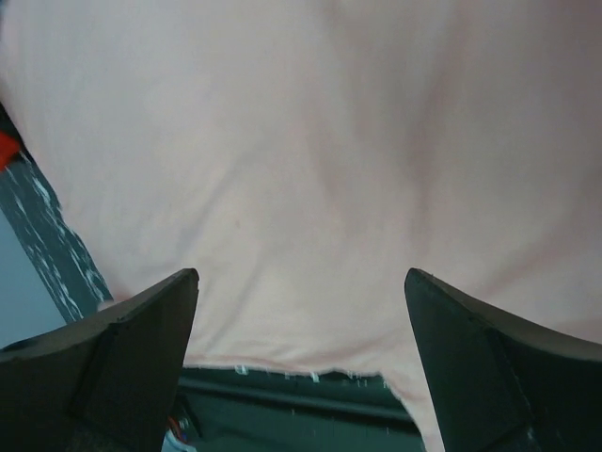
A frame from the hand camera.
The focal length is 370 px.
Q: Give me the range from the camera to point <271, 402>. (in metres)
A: ~0.386 metres
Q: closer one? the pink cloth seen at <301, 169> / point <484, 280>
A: Point <484, 280>
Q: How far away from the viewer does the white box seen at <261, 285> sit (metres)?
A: Not in the image
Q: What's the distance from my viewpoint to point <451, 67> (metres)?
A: ~0.171 metres
